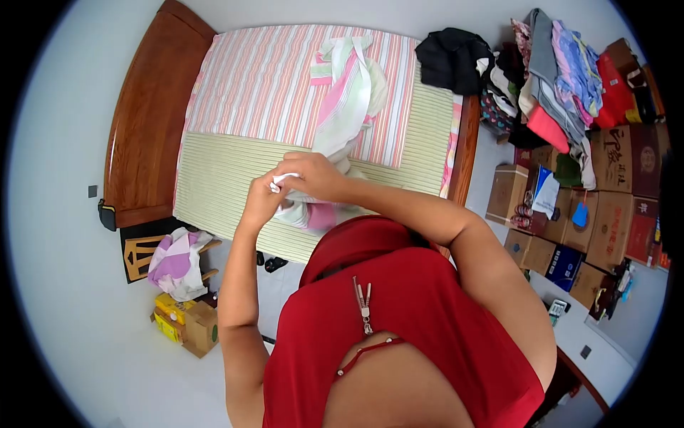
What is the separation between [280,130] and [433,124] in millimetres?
996

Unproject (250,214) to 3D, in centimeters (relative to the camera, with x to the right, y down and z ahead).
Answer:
(-16.3, 2.2, 36.4)

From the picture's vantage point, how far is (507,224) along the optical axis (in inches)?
50.04

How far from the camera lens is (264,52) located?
1.298m

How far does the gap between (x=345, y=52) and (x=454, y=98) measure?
79.2cm

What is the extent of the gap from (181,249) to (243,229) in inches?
59.57

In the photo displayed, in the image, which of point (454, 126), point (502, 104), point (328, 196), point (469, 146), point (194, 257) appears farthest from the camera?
point (194, 257)

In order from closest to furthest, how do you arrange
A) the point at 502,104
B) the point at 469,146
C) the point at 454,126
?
the point at 502,104 → the point at 469,146 → the point at 454,126

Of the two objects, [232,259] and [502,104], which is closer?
[232,259]

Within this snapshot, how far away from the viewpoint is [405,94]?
1249mm

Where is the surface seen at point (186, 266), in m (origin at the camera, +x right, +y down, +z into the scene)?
(-1.245, 0.513, 1.371)

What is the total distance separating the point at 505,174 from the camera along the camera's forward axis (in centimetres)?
136.8

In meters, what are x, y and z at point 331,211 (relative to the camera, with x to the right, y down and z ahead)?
(-0.036, 0.027, 0.672)

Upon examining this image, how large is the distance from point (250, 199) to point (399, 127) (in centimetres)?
114.8

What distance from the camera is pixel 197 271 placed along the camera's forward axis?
4.635 feet

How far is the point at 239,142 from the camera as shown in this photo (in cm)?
137.7

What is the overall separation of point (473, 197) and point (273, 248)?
5.642 feet

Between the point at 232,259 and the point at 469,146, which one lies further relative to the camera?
the point at 469,146

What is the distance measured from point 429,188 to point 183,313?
2.156 meters

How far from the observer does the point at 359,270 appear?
0.300 m

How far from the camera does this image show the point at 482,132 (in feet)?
4.882

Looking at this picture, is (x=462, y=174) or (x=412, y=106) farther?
(x=412, y=106)

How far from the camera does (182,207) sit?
1457mm
